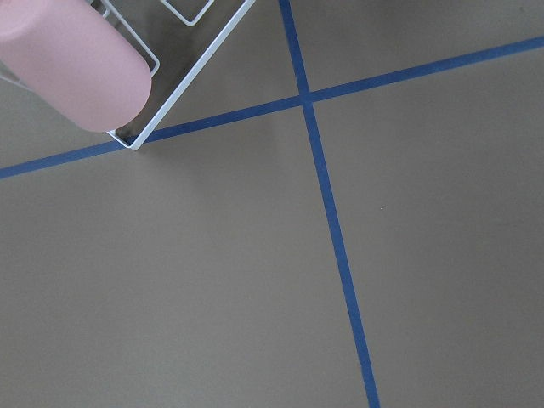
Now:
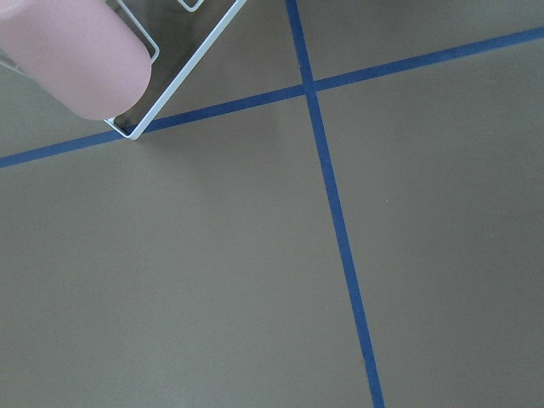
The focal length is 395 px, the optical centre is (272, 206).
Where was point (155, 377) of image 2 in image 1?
[156, 382]
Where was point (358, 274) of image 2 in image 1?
[354, 280]
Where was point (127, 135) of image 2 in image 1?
[129, 145]
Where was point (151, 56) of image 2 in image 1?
[151, 69]
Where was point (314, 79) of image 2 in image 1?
[311, 90]
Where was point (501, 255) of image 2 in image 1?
[494, 261]
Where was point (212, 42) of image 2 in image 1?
[211, 55]
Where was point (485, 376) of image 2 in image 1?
[479, 380]
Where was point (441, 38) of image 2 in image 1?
[434, 50]
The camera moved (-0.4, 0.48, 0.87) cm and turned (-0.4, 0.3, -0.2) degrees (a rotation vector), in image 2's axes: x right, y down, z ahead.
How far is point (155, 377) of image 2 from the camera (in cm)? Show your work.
In image 1: (156, 382)
Lens distortion: small
With the camera's turn undone = (156, 382) rotated by (0.4, -0.3, 0.2) degrees = (154, 379)
Shift in y = 379 - 377 = 2 px, too small to triangulate
Depth by eye ≈ 37.6 cm
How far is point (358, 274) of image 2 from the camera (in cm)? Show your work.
In image 1: (354, 280)
Lens distortion: small
With the camera's turn undone = (354, 280) rotated by (0.4, -0.3, 0.2) degrees = (351, 277)
Shift in x = 351 - 358 = -7 px, too small to triangulate
Depth by eye ≈ 35.9 cm
